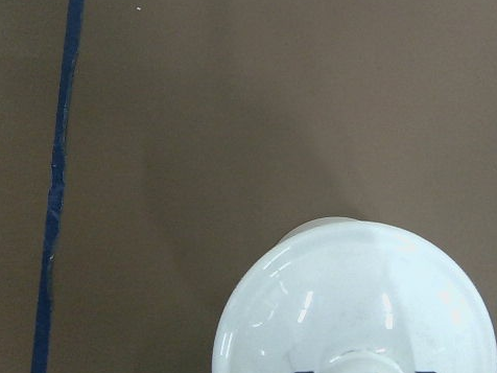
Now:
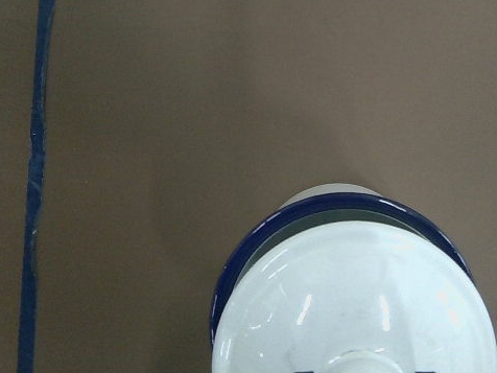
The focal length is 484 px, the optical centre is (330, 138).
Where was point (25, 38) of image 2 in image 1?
[50, 76]
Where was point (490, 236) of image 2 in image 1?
[476, 268]
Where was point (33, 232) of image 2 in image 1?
[51, 257]
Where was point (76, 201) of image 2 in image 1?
[92, 228]
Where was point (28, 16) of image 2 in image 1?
[54, 56]
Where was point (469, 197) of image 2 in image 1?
[457, 232]
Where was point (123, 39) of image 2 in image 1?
[141, 79]
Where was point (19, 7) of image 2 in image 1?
[45, 48]
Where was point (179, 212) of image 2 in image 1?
[188, 241]
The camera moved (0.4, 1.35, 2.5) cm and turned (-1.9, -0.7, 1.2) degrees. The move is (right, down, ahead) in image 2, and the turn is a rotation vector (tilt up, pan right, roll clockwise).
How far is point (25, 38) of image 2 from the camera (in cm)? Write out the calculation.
Match in image 1: (50, 76)
Lens distortion: small
Corrected for the turn = (50, 76) rotated by (1.9, 0.7, -1.2) degrees = (55, 66)
Shift in x = 55 − 25 = 30 px
Pixels from centre = 55 − 330 = -275 px
Depth = (focal length × move right − pixels from centre × move ahead) / shift = (484 × 0.4 − (-275) × 2.5) / 30 = (193.6 − (-687.5)) / 30 = 881.1 / 30 = 29.4 cm
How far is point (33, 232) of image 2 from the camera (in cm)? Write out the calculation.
Match in image 1: (51, 257)
Lens distortion: small
Corrected for the turn = (51, 257) rotated by (1.9, 0.7, -1.2) degrees = (63, 245)
Shift in x = 63 − 33 = 30 px
Pixels from centre = 63 − 330 = -267 px
Depth = (focal length × move right − pixels from centre × move ahead) / shift = (484 × 0.4 − (-267) × 2.5) / 30 = (193.6 − (-667.5)) / 30 = 861.1 / 30 = 28.7 cm
